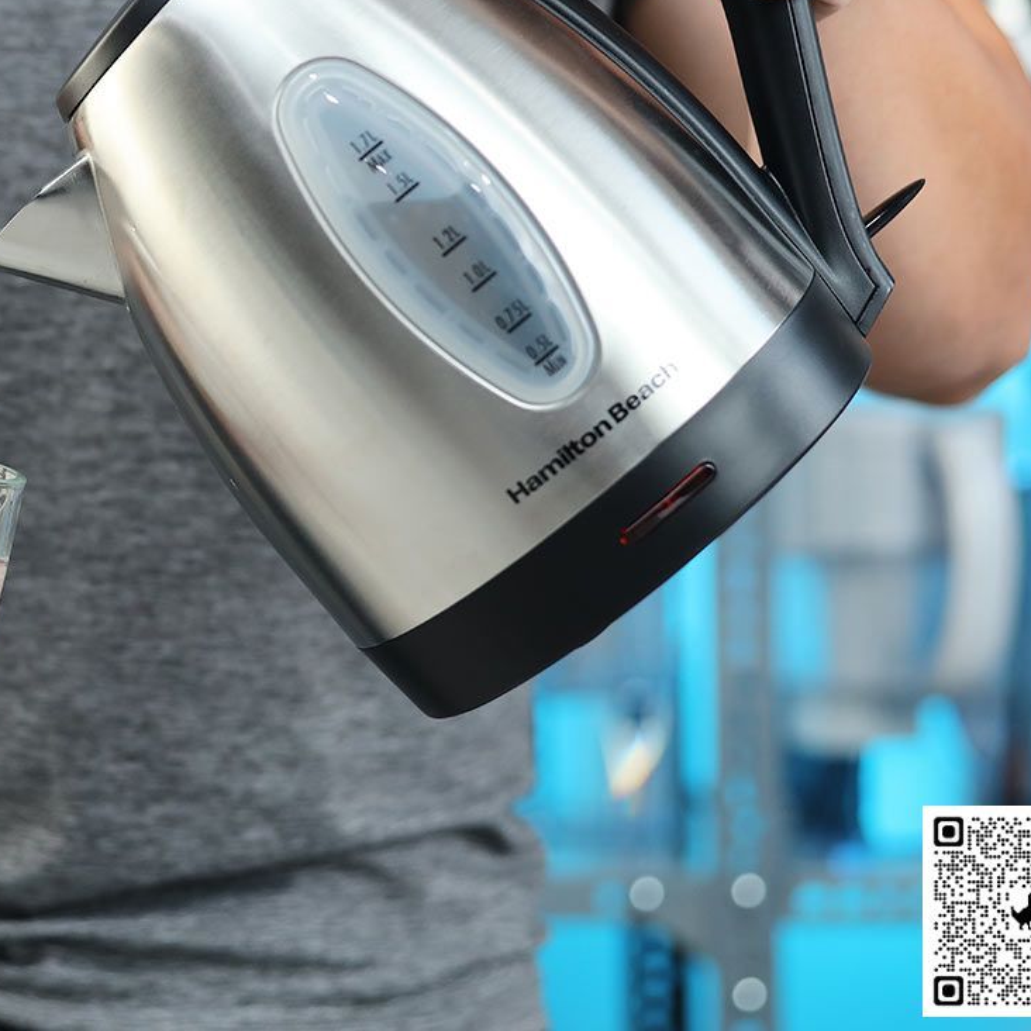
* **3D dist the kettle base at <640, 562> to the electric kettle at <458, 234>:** 9 cm.
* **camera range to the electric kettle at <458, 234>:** 72 cm.
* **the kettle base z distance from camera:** 71 cm.
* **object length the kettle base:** 14 cm.
